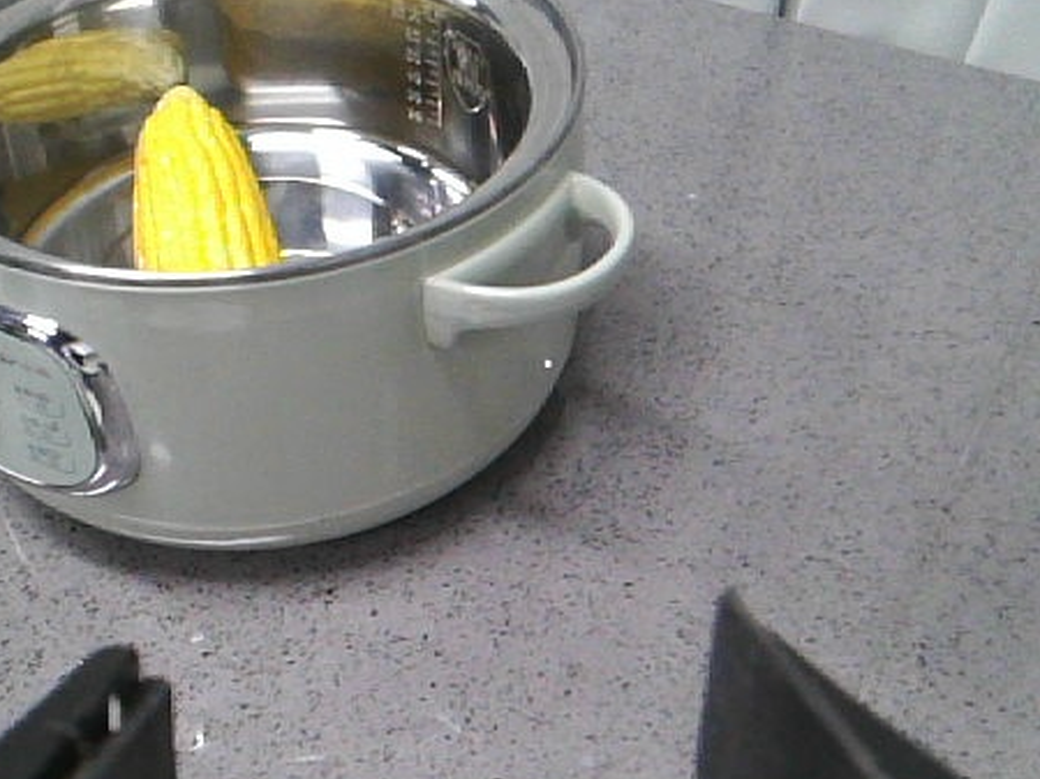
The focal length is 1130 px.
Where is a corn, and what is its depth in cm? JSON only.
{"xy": [202, 216], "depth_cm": 39.2}
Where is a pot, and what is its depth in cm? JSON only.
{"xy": [306, 398], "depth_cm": 33.4}
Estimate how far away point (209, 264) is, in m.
0.373
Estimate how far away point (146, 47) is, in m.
0.469
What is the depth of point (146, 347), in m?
0.316
